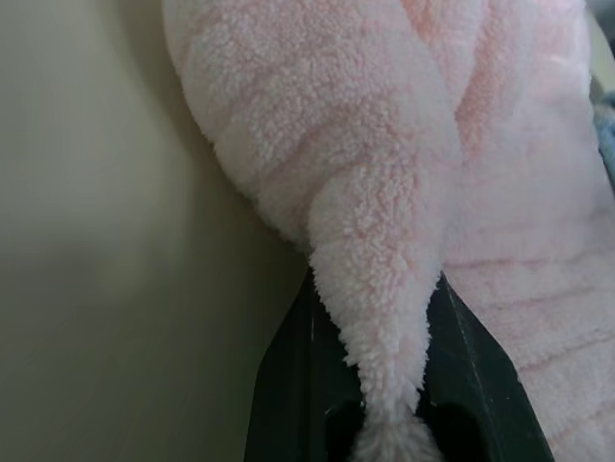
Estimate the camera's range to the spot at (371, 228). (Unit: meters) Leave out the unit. 0.062
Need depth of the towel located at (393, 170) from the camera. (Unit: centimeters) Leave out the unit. 6.5
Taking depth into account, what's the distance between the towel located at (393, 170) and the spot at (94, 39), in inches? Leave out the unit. 2.4
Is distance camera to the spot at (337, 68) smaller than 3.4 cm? no
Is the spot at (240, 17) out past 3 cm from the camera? yes
